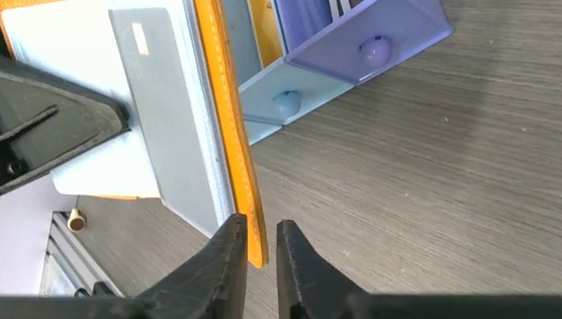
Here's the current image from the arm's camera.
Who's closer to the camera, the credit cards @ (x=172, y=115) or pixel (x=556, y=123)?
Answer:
the credit cards @ (x=172, y=115)
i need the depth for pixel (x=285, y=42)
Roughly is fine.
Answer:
about 11 inches
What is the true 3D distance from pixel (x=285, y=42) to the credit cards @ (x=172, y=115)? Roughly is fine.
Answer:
about 5 inches
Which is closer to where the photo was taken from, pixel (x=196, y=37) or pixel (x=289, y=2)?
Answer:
pixel (x=196, y=37)
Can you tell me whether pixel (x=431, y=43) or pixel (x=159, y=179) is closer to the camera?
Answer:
pixel (x=159, y=179)
